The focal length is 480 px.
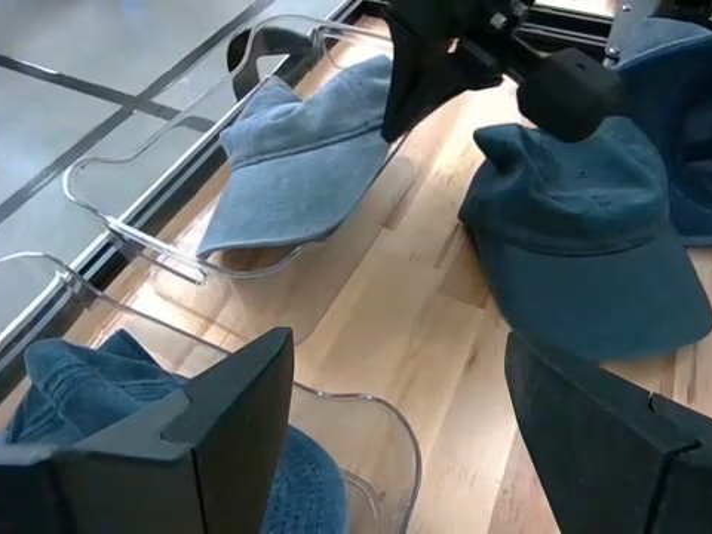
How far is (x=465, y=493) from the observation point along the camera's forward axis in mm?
280

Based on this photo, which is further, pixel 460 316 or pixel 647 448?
pixel 460 316

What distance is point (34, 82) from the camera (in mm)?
2183

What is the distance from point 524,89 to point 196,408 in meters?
0.233

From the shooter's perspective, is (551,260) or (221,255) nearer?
(551,260)

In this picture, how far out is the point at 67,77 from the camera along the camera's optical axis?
2.205 meters

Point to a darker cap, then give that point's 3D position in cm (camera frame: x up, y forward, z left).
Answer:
(585, 223), at (3.0, 32.3, -15.6)

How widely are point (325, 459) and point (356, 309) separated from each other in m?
0.132

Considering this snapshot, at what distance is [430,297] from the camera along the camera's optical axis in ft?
1.197

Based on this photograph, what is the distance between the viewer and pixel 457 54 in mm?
268

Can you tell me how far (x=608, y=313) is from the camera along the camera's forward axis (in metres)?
0.317

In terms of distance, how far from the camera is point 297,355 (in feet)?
1.117

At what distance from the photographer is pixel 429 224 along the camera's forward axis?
0.410 metres

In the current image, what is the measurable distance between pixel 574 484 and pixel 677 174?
427 millimetres

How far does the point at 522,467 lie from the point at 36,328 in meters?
0.348

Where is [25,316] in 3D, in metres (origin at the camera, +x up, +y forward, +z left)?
(-0.036, 0.353, 0.242)

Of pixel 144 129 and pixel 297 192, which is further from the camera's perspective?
pixel 144 129

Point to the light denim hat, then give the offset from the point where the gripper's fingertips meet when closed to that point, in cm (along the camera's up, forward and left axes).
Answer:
(294, 163), offset (9.2, 23.0, 5.5)

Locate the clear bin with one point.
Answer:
[111,223]

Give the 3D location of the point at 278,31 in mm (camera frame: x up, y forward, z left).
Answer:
(265, 542, 87)
